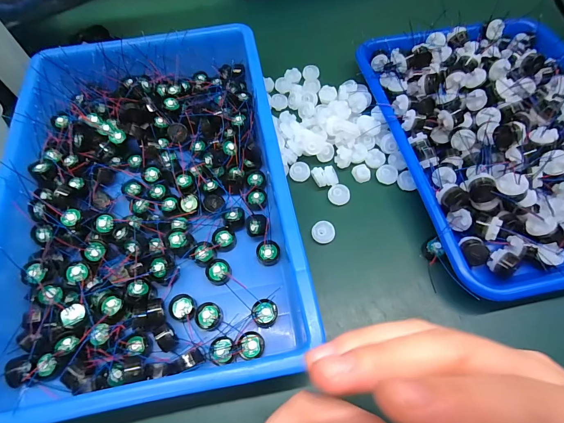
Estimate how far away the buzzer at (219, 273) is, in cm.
28.0
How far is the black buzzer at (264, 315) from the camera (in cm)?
26.3
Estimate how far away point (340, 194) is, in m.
0.317
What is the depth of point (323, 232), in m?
0.296
